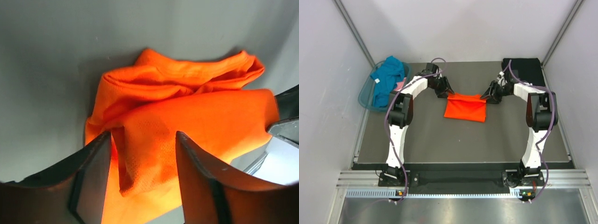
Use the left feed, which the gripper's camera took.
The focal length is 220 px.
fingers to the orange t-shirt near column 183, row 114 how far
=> 0.041 m
